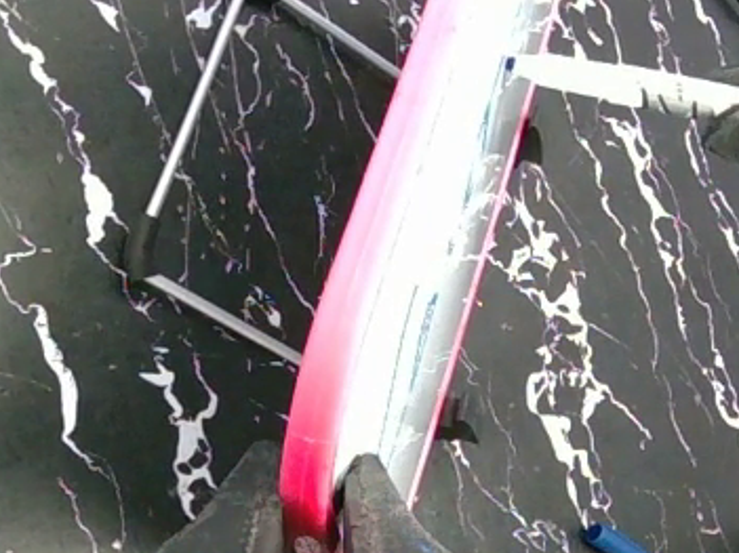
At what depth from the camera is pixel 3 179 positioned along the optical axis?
12.92 inches

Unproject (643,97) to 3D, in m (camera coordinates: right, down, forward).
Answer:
(0.071, -0.046, 0.246)

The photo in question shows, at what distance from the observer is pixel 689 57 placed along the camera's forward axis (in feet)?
1.917

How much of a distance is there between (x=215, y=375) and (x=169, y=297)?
0.036 metres

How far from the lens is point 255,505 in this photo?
0.107 meters

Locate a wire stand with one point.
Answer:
(196, 106)

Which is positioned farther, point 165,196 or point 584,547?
point 584,547

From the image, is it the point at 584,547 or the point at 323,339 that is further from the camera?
the point at 584,547

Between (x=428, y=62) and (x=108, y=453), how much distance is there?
0.803 feet

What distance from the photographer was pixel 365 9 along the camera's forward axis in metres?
0.444

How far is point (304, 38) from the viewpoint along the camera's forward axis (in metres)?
0.420

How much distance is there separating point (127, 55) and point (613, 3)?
1.015ft

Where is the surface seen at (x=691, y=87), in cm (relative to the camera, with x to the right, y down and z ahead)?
(8.4, -4.9, 24.7)

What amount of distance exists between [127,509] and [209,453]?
3.9 centimetres

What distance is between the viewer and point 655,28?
569 millimetres

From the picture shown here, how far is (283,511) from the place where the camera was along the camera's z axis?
0.111 metres

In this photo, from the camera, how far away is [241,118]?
15.39 inches

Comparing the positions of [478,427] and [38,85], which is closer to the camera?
[38,85]
